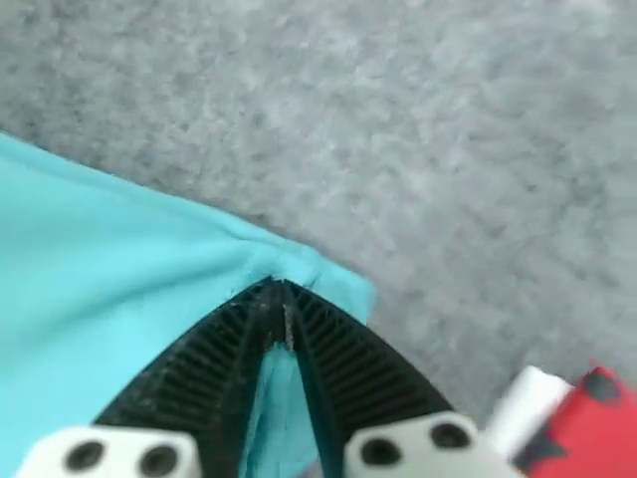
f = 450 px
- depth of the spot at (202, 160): 12.0 cm
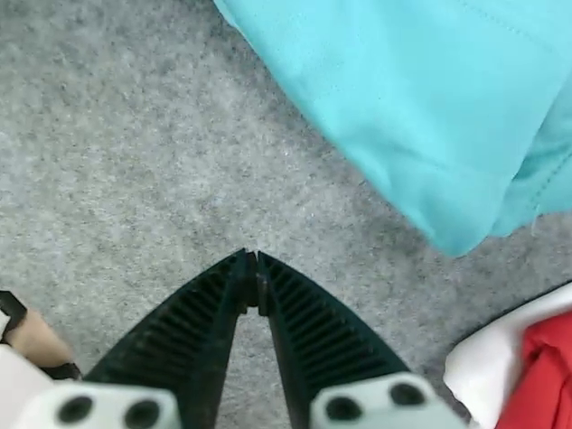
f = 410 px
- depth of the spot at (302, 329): 9.9 cm
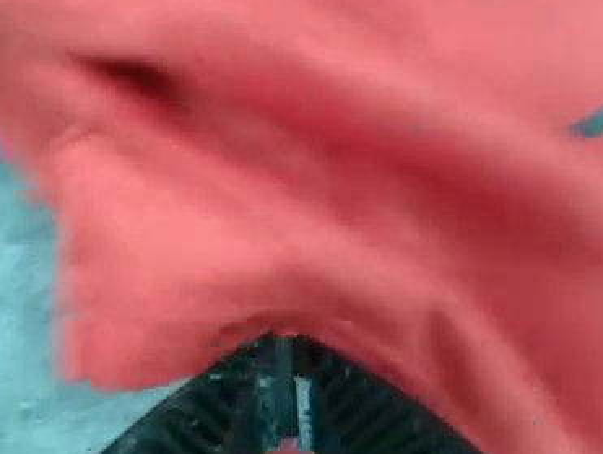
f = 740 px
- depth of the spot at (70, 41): 11.5 cm
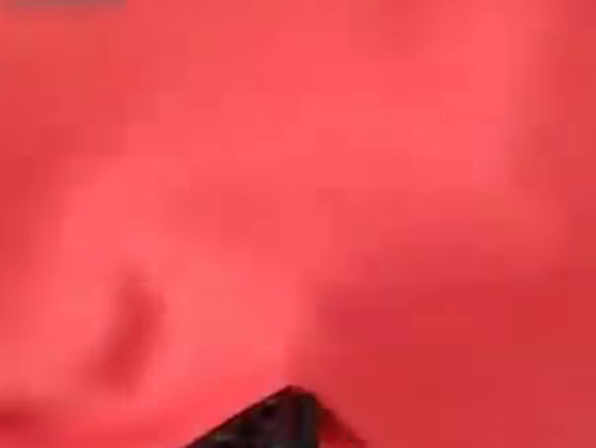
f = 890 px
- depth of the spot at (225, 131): 14.0 cm
